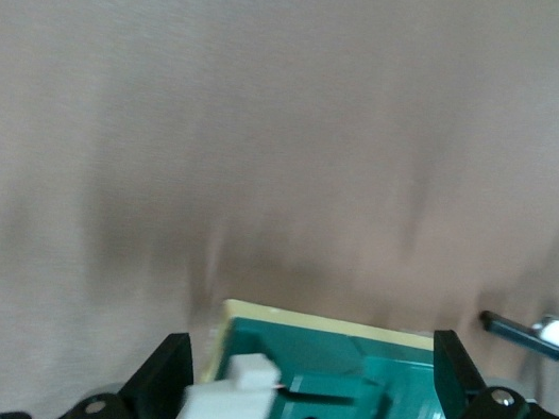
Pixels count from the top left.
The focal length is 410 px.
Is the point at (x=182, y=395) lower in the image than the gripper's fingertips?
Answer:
Yes.
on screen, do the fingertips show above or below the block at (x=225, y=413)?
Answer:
The fingertips appear above the block at (x=225, y=413) in the photo.
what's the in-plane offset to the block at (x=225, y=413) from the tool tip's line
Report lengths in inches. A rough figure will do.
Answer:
Move the gripper 1 inch to the left and 0 inches down.
